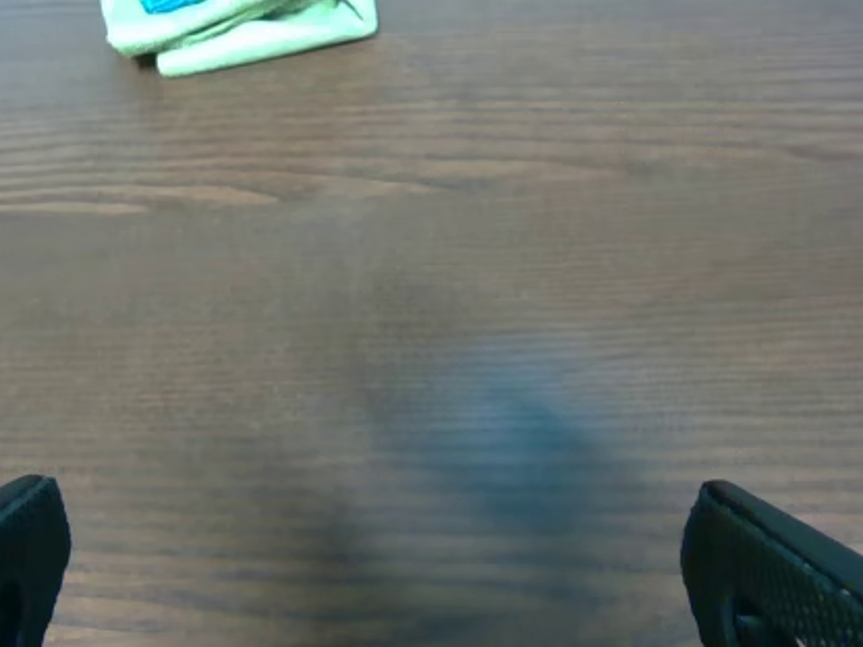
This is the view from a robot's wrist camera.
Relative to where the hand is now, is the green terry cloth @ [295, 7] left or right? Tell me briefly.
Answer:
To grasp the green terry cloth @ [295, 7], the jaws have to slide left.
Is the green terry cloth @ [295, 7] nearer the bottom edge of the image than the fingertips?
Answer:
No.
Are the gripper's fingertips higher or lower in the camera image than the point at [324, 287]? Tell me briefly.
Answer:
The gripper's fingertips are lower in the camera image.
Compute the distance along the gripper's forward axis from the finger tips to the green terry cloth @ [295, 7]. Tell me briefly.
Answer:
The approach-axis offset between the TCP and the green terry cloth @ [295, 7] is 349 millimetres.
